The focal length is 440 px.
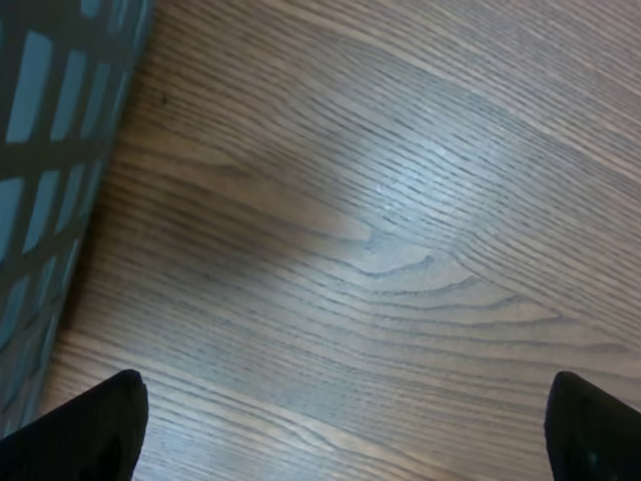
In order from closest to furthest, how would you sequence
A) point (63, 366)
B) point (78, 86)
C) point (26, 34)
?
point (26, 34) → point (78, 86) → point (63, 366)

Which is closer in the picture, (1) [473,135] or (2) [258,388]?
(1) [473,135]

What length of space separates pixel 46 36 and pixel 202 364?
19.1 cm

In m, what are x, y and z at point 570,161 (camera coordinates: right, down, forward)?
(0.145, -0.046, 0.244)

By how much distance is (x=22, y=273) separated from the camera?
15.1 cm

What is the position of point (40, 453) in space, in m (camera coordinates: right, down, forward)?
(-0.041, 0.032, 0.065)

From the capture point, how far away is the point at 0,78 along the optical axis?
0.326 ft

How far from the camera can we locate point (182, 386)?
0.852 feet

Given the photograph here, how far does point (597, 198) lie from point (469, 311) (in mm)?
102

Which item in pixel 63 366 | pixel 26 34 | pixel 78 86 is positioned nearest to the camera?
pixel 26 34

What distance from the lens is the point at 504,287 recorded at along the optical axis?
0.26 m

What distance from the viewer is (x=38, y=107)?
4.76 inches

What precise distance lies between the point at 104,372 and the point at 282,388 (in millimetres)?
103

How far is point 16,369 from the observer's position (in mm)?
180

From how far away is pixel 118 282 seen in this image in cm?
24.4

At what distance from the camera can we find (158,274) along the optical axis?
9.63 inches

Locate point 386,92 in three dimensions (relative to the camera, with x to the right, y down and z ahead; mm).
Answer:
(36, -79, 230)

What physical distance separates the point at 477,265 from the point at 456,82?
0.10 metres

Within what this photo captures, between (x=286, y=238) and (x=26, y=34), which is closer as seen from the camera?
(x=26, y=34)

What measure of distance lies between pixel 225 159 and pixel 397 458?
0.710ft

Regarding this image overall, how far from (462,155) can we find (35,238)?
0.20m

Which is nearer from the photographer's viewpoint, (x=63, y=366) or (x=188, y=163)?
(x=188, y=163)

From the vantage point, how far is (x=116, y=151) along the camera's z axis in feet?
0.75
